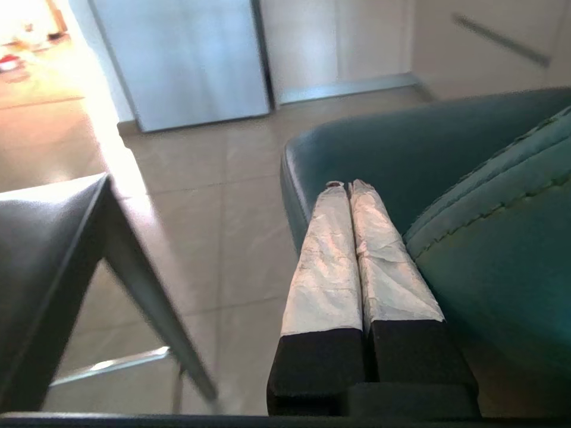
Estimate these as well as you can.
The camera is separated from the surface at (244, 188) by 149.0 cm.
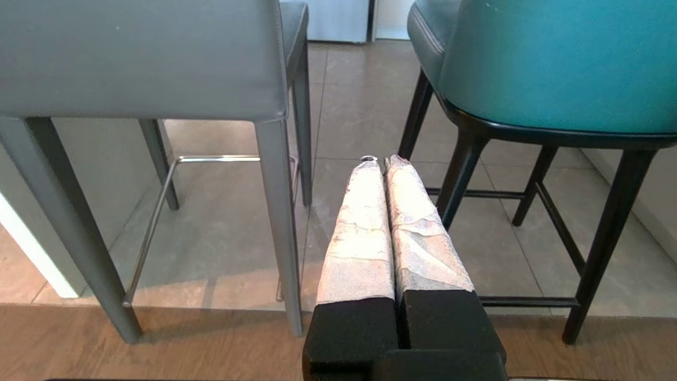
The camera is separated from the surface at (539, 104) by 43.9 cm.
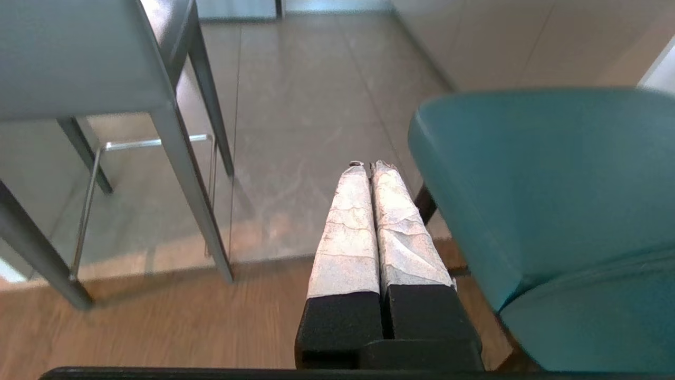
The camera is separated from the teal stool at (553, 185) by 35.9 cm.
